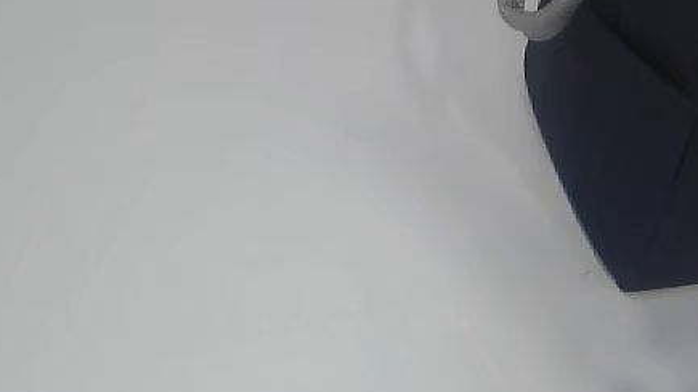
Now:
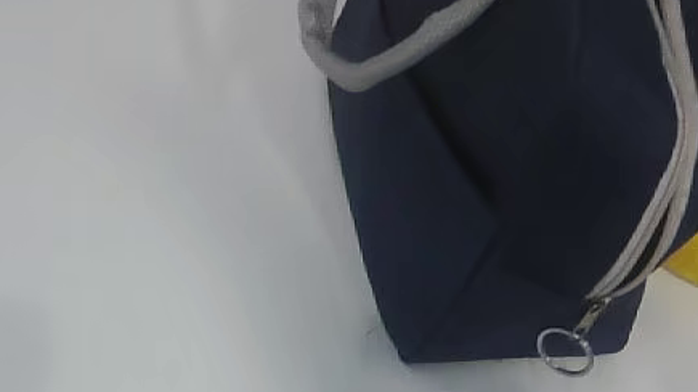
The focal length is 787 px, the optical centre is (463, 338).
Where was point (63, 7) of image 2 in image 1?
[311, 61]
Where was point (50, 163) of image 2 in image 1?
[310, 168]
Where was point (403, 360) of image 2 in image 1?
[621, 290]
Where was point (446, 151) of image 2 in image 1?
[636, 51]
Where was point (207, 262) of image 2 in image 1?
[438, 227]
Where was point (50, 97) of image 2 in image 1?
[307, 123]
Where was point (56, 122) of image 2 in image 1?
[313, 140]
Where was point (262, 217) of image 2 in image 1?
[480, 189]
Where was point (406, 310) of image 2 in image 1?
[618, 232]
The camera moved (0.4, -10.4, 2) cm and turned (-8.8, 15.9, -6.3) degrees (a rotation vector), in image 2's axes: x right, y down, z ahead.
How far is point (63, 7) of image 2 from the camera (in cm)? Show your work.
In image 1: (311, 61)
Lens distortion: small
With the camera's turn undone = (311, 61) rotated by (8.8, -15.9, 6.3) degrees = (89, -152)
Shift in y = -152 - 7 = -159 px
Pixels from centre = -152 - 338 = -490 px
Depth = (focal length * move down - pixels from centre * move ahead) / shift = (787 * (-10.4) - (-490) * 2) / (-159) = (-8184.8 - (-980)) / (-159) = -7204.8 / (-159) = 45.3 cm
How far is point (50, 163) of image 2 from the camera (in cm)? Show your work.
In image 1: (310, 168)
Lens distortion: small
With the camera's turn undone = (310, 168) rotated by (8.8, -15.9, 6.3) degrees = (80, -21)
Shift in y = -21 - 163 = -184 px
Pixels from centre = -21 - 338 = -359 px
Depth = (focal length * move down - pixels from centre * move ahead) / shift = (787 * (-10.4) - (-359) * 2) / (-184) = (-8184.8 - (-718)) / (-184) = -7466.8 / (-184) = 40.6 cm
